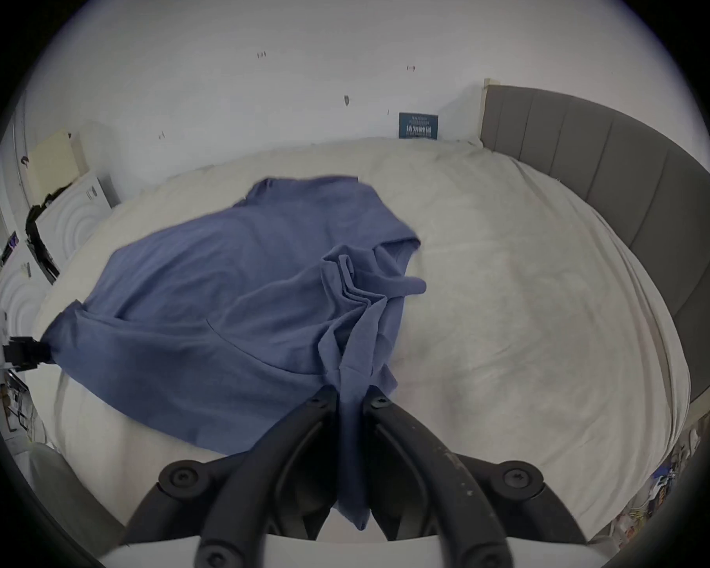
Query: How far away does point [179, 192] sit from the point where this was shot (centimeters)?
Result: Roughly 56.0 cm.
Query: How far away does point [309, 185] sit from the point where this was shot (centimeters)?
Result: Roughly 36.1 cm.
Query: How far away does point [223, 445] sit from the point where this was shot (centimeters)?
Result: Roughly 12.8 cm.
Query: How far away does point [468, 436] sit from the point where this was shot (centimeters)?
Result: Roughly 12.7 cm.
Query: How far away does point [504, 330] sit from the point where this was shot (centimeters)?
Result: Roughly 18.0 cm.
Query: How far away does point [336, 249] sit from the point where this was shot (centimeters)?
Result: Roughly 23.4 cm.
